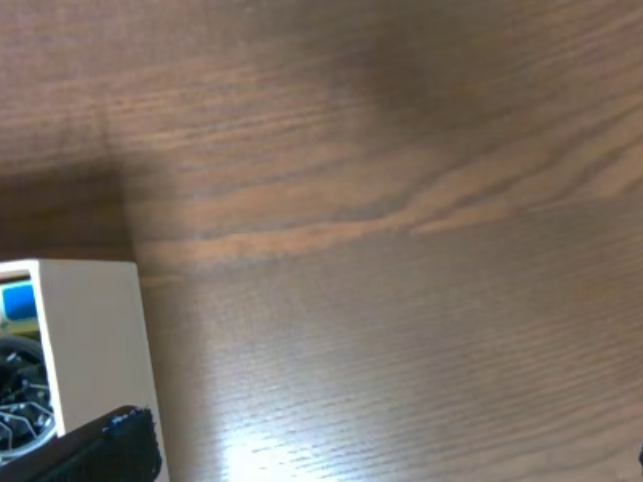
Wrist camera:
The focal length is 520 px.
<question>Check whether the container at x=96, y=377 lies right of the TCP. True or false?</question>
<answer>false</answer>
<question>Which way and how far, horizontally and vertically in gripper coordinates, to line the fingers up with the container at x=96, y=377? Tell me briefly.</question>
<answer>It's 13.7 centimetres to the left and 7.4 centimetres down.</answer>
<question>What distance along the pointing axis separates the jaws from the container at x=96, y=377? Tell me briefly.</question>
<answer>The container at x=96, y=377 is 12.1 centimetres ahead.</answer>
